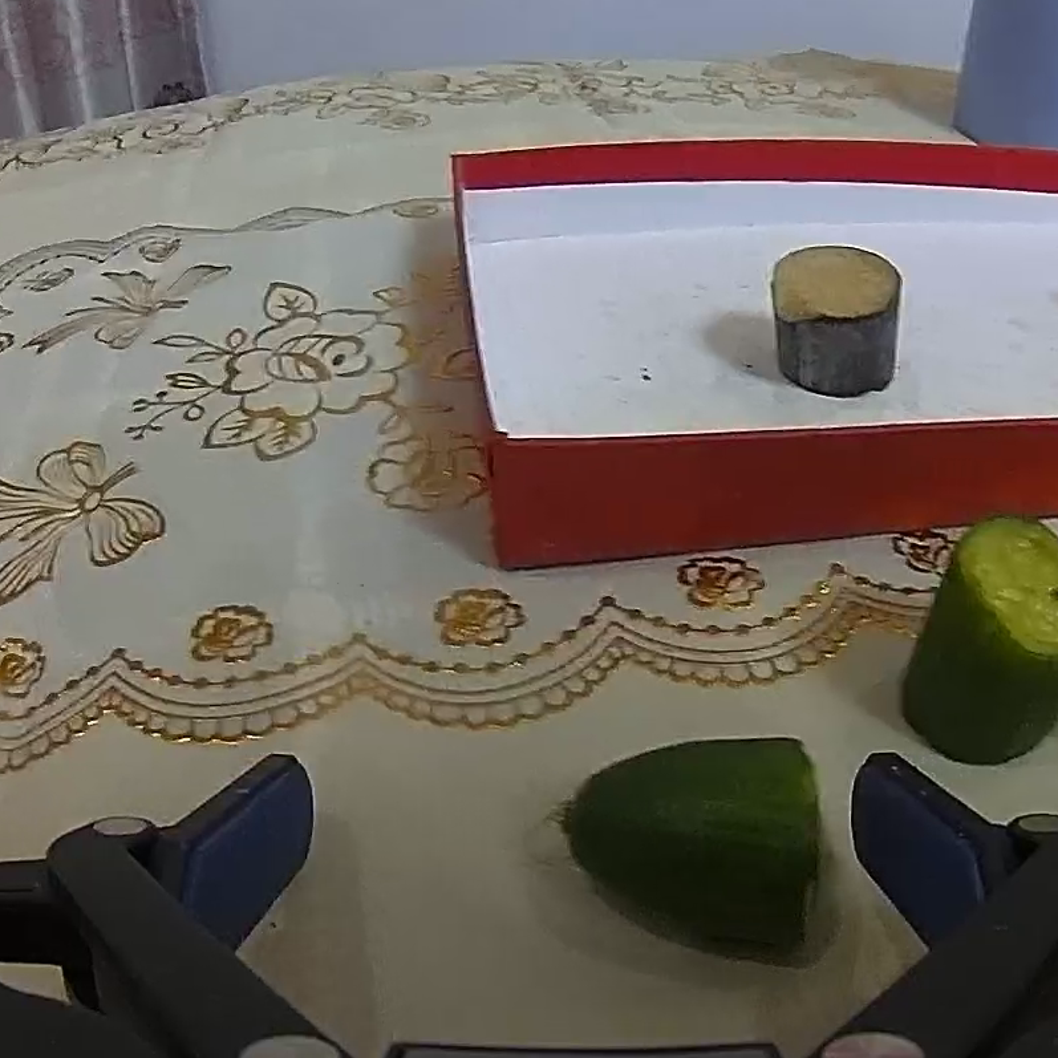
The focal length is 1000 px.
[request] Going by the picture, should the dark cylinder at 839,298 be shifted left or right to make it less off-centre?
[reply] left
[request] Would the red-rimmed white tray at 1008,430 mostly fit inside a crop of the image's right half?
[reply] yes
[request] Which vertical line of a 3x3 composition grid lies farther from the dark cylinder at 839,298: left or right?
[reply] left
